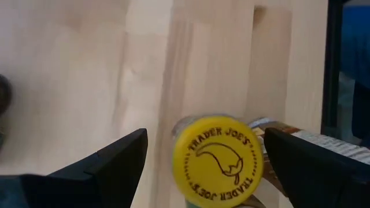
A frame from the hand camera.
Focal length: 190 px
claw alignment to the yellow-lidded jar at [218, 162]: 0.6 cm right and 0.3 cm down.
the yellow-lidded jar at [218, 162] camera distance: 9.4 cm.
